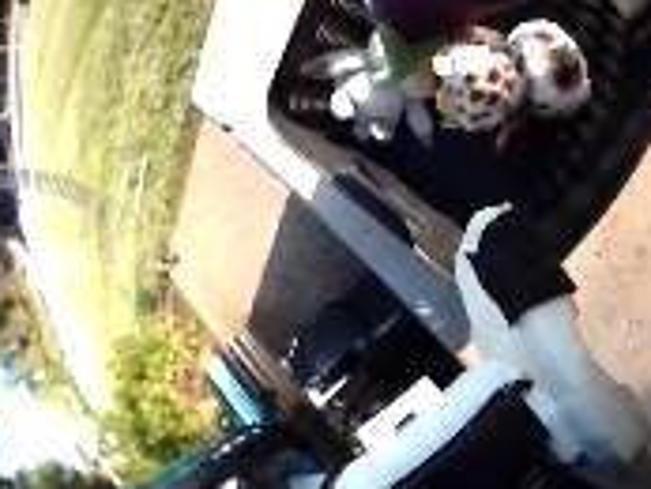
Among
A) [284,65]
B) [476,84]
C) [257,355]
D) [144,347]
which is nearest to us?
[476,84]

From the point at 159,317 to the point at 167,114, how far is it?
4.987ft

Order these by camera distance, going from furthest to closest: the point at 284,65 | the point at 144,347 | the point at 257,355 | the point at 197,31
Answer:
the point at 144,347, the point at 197,31, the point at 257,355, the point at 284,65

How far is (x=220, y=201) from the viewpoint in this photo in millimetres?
1411

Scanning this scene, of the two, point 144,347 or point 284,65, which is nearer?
point 284,65

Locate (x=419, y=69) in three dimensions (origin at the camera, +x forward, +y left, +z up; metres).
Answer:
(0.251, -0.098, 0.166)

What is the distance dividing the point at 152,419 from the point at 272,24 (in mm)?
2129

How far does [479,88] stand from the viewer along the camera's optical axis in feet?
0.722

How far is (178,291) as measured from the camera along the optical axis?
1967mm

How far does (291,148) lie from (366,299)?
19.34 inches

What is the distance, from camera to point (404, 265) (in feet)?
1.343

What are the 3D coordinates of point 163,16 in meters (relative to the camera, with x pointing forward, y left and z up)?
(1.193, 0.843, 1.349)

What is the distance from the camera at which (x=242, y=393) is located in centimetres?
39.7

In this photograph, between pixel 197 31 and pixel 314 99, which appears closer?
pixel 314 99

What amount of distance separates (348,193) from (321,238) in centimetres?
88.9

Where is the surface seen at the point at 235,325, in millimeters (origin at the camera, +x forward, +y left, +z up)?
(1670, 544, -507)

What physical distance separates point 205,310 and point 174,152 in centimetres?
107.6

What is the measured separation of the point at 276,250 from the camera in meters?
1.291

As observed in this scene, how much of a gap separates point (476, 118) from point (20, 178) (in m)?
2.106

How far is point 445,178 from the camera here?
333mm

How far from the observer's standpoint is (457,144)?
0.315m

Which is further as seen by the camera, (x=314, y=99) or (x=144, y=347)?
(x=144, y=347)

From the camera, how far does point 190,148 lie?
143.3 cm
